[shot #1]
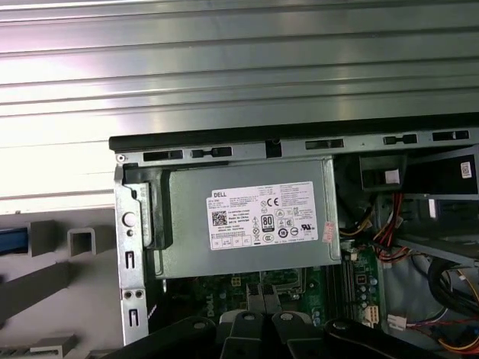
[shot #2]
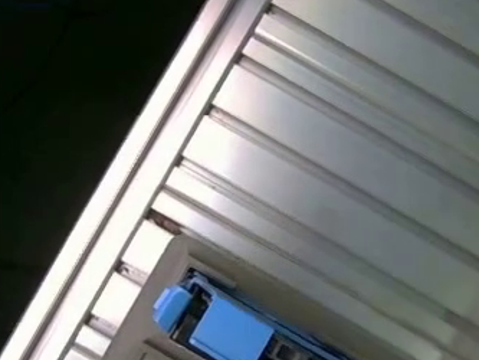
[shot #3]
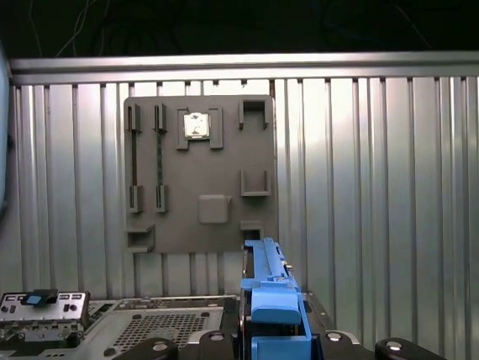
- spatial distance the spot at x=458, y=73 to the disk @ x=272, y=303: 20in
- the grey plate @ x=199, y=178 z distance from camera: 18in
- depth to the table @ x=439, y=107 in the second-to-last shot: 16in
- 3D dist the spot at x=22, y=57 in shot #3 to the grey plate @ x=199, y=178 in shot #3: 50in
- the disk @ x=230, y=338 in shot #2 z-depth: 8in
